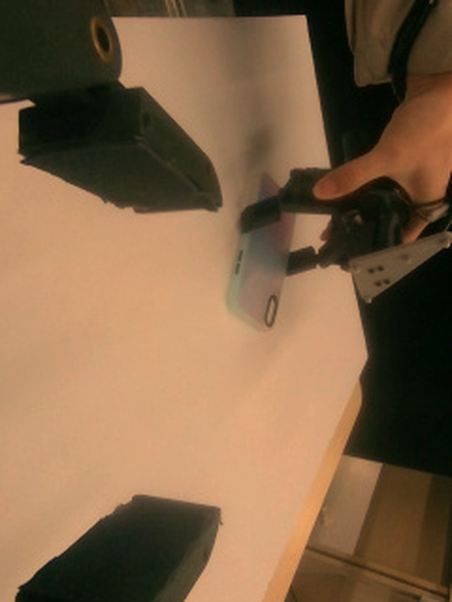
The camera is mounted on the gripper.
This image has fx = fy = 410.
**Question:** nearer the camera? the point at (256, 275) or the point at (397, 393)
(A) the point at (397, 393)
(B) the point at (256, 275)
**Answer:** B

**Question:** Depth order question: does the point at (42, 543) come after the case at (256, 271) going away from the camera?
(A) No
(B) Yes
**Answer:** A

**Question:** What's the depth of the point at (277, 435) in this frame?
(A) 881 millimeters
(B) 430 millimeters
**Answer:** B

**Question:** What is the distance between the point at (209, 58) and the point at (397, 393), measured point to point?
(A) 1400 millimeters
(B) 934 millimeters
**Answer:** A

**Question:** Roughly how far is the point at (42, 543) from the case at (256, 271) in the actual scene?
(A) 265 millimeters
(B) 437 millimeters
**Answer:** A

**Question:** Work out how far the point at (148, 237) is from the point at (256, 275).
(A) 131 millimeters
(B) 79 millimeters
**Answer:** A

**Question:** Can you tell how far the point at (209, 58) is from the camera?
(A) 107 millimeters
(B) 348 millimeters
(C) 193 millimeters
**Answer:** B

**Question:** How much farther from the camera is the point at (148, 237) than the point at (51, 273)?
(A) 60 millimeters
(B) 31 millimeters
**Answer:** A

